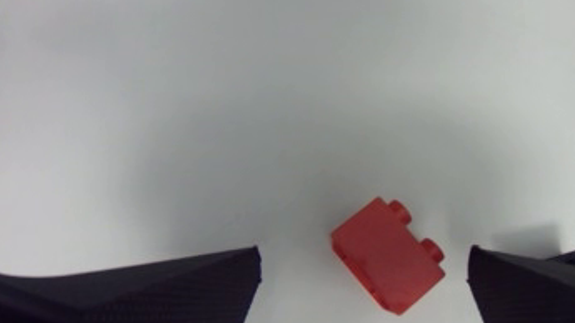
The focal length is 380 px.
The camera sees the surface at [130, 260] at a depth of 5.7 inches.
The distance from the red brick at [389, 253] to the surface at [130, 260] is 4.1 inches.
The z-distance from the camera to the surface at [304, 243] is 5.5 inches.
